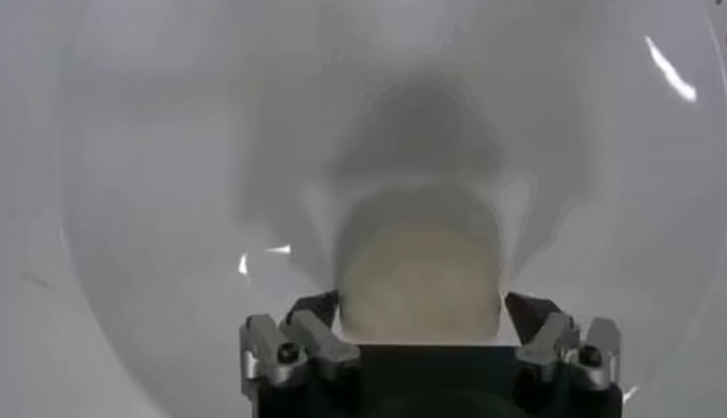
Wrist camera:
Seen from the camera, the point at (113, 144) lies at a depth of 21.0 cm.
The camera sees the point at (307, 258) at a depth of 23.5 cm.
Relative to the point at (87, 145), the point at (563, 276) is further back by 3.2 cm.
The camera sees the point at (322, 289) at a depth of 25.5 cm.
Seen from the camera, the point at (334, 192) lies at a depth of 22.8 cm.
